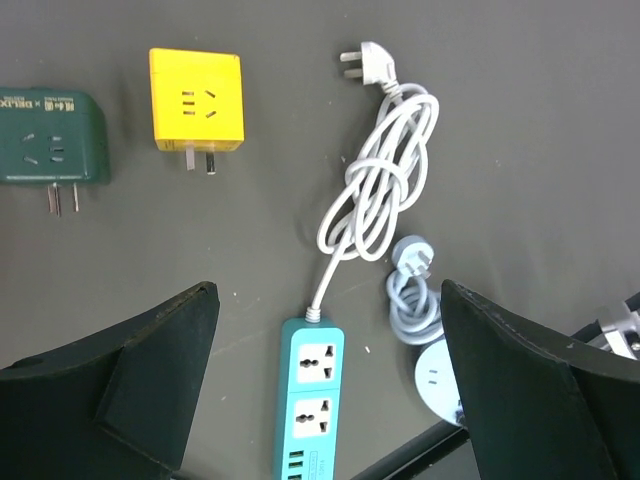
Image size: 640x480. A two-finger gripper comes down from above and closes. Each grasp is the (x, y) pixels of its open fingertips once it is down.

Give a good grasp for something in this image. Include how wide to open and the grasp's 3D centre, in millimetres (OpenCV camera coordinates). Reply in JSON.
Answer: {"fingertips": [[139, 117], [251, 120]], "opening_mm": 80, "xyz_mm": [-95, -91, 291]}

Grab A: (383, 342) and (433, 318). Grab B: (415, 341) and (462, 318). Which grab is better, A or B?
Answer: A

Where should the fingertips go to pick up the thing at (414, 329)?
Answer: [[373, 305], [441, 287]]

